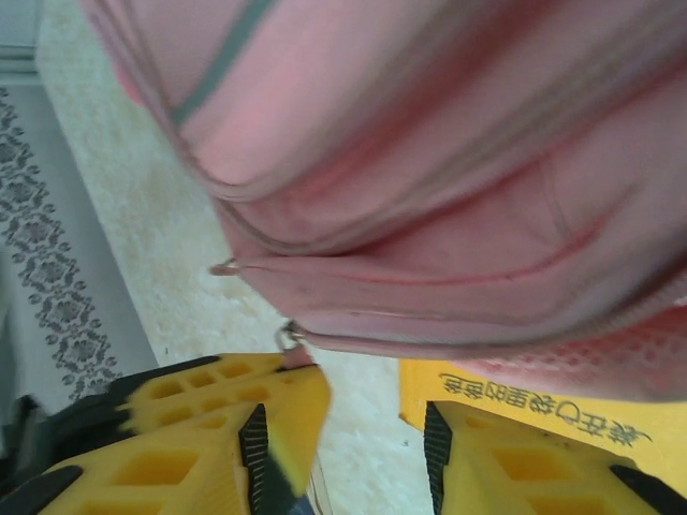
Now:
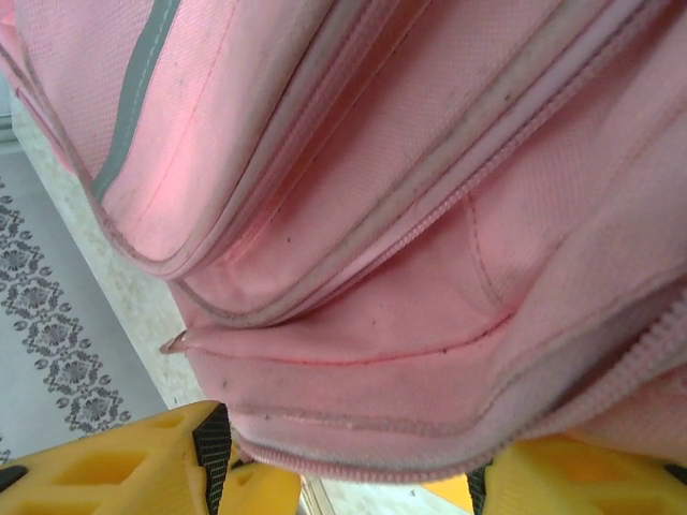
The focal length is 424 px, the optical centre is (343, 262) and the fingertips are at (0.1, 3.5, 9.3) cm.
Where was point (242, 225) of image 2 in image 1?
[343, 156]
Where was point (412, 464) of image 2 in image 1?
[498, 340]
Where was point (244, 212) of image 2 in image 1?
[348, 142]
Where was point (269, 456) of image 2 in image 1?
[351, 343]
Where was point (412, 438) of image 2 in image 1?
[496, 326]
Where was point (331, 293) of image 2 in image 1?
[407, 224]
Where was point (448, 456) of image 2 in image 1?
[531, 332]
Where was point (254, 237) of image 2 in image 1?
[335, 174]
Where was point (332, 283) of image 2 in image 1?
[416, 211]
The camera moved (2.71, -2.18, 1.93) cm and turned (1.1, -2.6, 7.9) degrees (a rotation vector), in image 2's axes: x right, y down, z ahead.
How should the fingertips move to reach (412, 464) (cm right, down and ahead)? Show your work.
In image 1: (498, 340)
Lens distortion: small
Corrected for the turn = (498, 340) rotated by (-1.1, 2.6, -7.9) degrees = (531, 326)
Disparity in y = 326 - 464 = -138 px
Pixels from centre = 326 - 262 = 64 px
Depth = (focal length · move down - pixels from centre · move ahead) / disparity = (424 · (-2.18) - 64 · 1.93) / (-138) = (-924.32 - 123.52) / (-138) = -1047.84 / (-138) = 7.6 cm
Right of the camera = (x - centre x) · depth / focal length = (412 - 343) · 7.6 / 424 = 1.2 cm
Down from the camera = (y - centre y) · depth / focal length = (464 - 262) · 7.6 / 424 = 3.6 cm
From the fingertips = (right, down, depth) - fingertips = (1.2, 3.6, 7.6) - (0.1, 3.5, 9.3) = (1.1, 0.1, -1.7) cm
Between the fingers? yes
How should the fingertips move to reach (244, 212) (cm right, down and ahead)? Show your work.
In image 1: (348, 142)
Lens distortion: small
Corrected for the turn = (348, 142) rotated by (-1.1, 2.6, -7.9) degrees = (351, 150)
Disparity in x = 351 - 244 = 107 px
Pixels from centre = 351 - 343 = 8 px
Depth = (focal length · move right - pixels from centre · move ahead) / disparity = (424 · 2.71 - 8 · 1.93) / 107 = (1149.04 - 15.44) / 107 = 1133.6 / 107 = 10.6 cm
Right of the camera = (x - centre x) · depth / focal length = (244 - 343) · 10.6 / 424 = -2.5 cm
Down from the camera = (y - centre y) · depth / focal length = (212 - 262) · 10.6 / 424 = -1.2 cm
From the fingertips = (right, down, depth) - fingertips = (-2.5, -1.2, 10.6) - (0.1, 3.5, 9.3) = (-2.6, -4.7, 1.3) cm
Between the fingers? no
